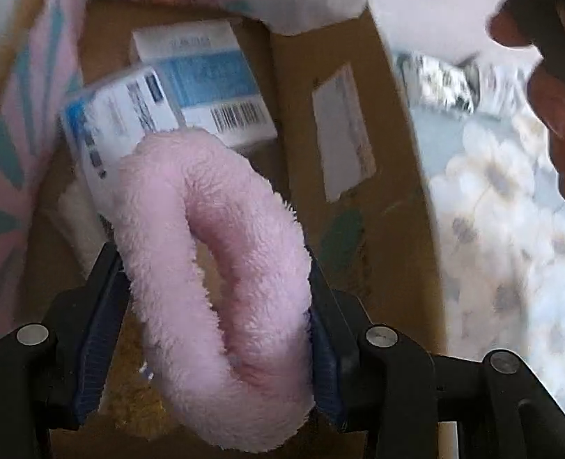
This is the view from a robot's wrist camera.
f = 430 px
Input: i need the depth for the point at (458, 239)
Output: 32.6 cm.
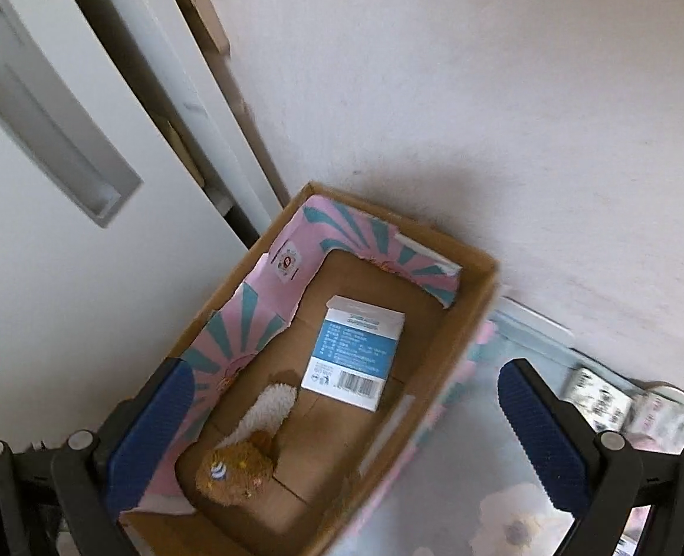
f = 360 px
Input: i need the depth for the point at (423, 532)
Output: 26.4 cm.
